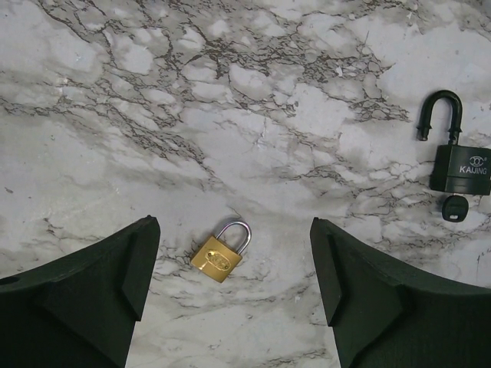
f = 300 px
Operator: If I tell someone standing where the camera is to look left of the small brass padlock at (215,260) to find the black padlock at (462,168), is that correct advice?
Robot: No
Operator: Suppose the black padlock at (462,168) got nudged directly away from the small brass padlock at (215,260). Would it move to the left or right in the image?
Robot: Right
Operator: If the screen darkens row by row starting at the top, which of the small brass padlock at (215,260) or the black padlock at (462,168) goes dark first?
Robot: The black padlock
